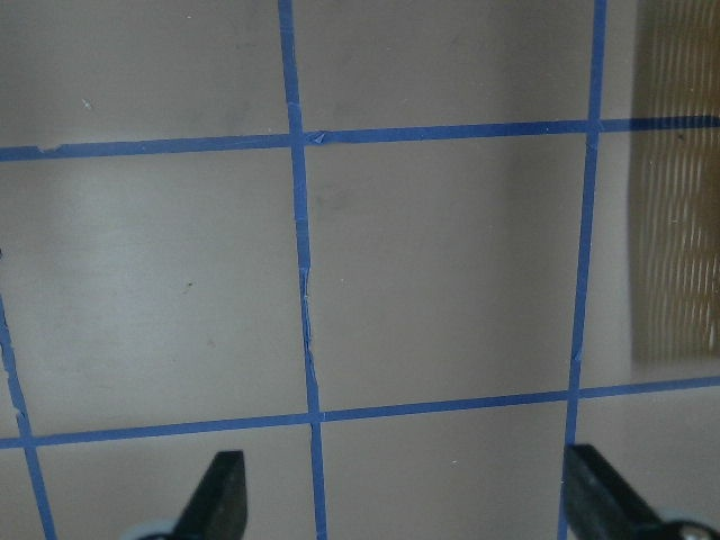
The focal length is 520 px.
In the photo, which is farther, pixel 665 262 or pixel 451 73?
pixel 665 262

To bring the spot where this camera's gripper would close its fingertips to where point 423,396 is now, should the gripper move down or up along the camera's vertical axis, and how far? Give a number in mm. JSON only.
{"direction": "down", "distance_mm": 57}

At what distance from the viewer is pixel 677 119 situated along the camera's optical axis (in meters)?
0.429

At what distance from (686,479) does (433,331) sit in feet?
1.044

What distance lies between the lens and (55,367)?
433 millimetres

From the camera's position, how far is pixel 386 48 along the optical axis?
1.290ft

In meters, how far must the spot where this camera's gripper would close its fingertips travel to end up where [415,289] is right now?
0.291

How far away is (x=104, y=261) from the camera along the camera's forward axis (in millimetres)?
414

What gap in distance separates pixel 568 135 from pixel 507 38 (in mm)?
91

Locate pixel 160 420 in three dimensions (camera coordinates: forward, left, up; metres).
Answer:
(0.454, 0.176, -0.131)

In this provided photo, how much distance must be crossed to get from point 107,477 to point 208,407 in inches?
4.47

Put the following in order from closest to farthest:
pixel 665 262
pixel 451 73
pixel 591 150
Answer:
1. pixel 451 73
2. pixel 591 150
3. pixel 665 262

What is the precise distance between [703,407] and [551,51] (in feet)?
1.214

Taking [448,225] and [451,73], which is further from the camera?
[448,225]

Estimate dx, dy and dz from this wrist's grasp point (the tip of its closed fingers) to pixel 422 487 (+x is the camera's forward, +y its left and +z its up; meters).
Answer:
(0.339, -0.045, -0.150)

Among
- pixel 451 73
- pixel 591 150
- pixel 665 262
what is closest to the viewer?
pixel 451 73

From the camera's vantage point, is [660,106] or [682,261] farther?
[682,261]

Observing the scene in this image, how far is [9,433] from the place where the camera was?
44.4cm

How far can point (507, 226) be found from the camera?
439 millimetres

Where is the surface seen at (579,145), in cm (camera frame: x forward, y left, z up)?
(42.7, -17.8, 10.2)

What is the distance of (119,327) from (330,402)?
188mm

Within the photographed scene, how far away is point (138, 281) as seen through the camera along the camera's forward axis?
0.421 meters

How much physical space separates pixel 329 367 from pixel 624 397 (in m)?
0.282

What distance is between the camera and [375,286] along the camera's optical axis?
0.442 metres

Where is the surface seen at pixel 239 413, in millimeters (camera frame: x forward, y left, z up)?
(460, 108, -126)

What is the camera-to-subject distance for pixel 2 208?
0.396 meters

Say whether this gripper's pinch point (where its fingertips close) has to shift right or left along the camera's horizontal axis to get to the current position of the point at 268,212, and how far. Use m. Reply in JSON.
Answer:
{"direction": "left", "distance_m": 0.087}
